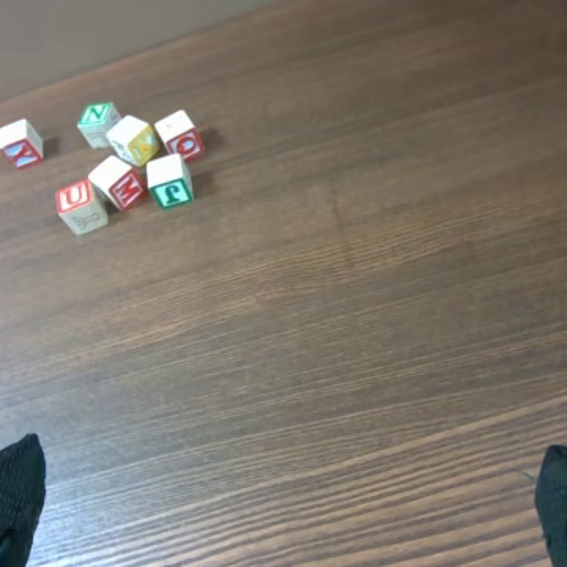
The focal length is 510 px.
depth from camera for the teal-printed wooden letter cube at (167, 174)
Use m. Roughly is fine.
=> approximately 0.42 m
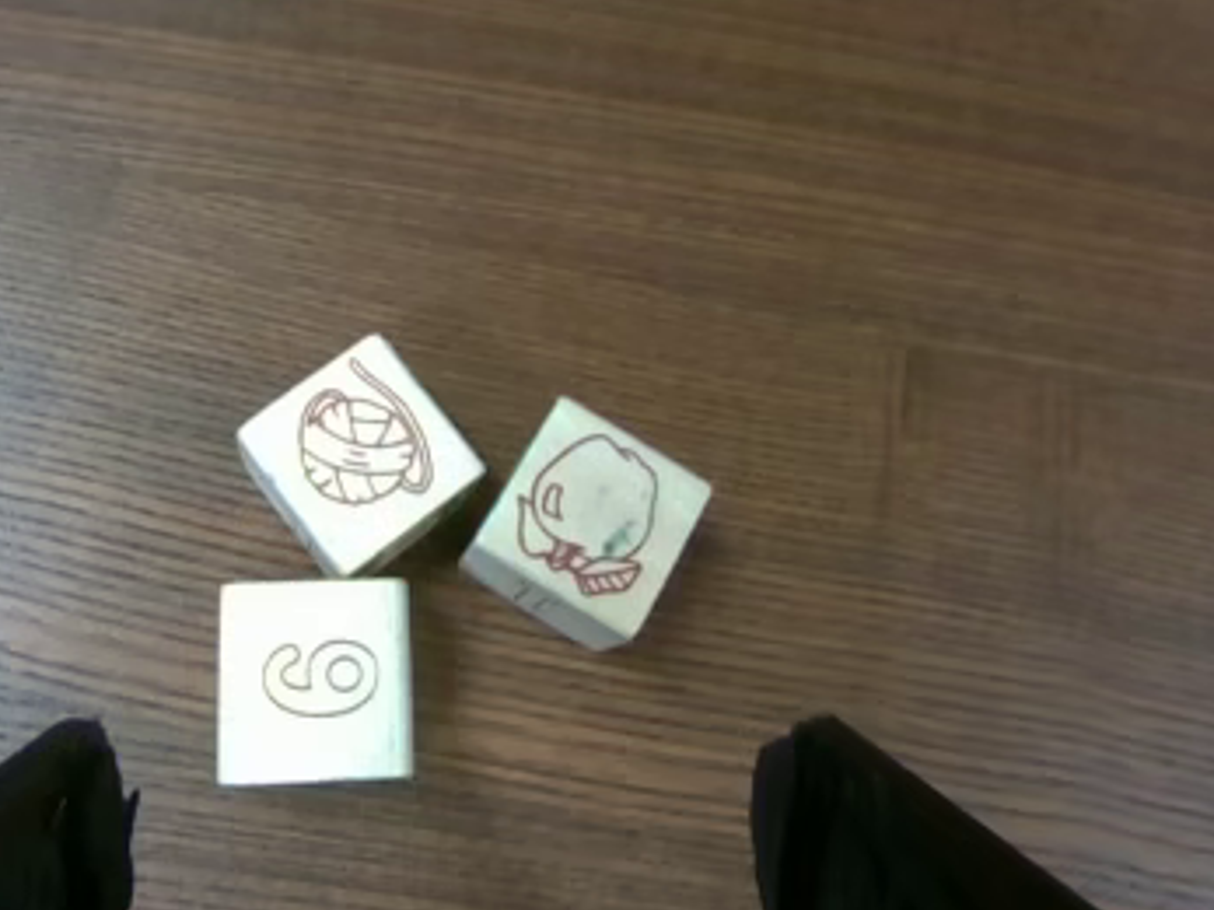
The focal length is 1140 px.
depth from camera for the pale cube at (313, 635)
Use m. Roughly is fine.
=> approximately 0.17 m
